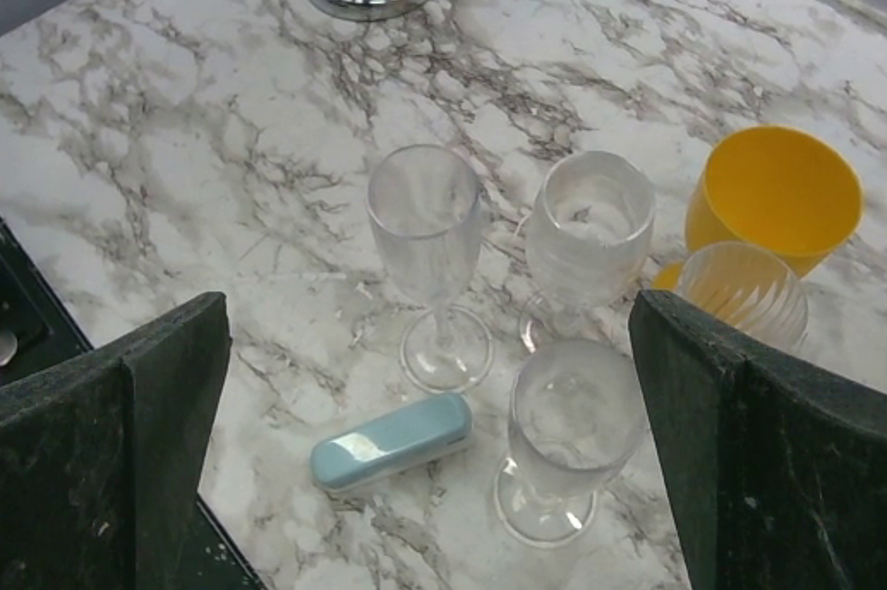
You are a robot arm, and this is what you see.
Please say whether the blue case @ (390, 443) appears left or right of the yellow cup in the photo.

left

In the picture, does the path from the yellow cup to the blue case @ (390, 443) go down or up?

down

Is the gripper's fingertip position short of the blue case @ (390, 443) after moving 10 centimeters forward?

no

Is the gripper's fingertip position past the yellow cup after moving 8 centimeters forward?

no

